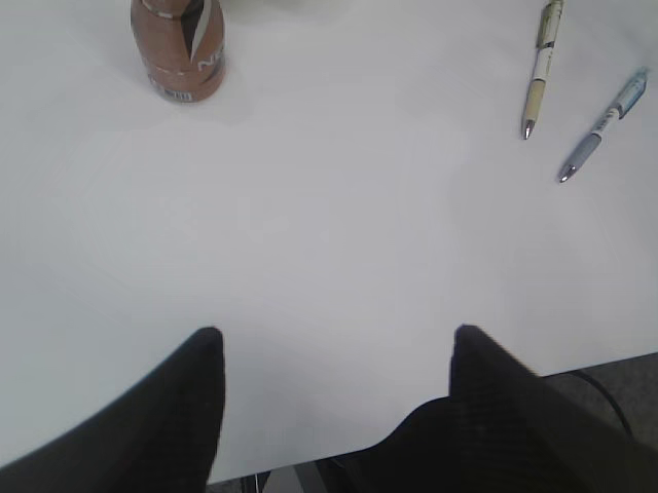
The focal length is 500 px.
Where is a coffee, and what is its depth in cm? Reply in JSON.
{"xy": [180, 50], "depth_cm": 30.9}
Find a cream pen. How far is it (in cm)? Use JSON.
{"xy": [542, 64], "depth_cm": 45.3}
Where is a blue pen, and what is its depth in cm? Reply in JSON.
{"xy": [605, 126], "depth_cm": 45.9}
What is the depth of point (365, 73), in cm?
42.0
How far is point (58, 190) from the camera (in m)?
0.35
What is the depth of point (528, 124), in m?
0.44
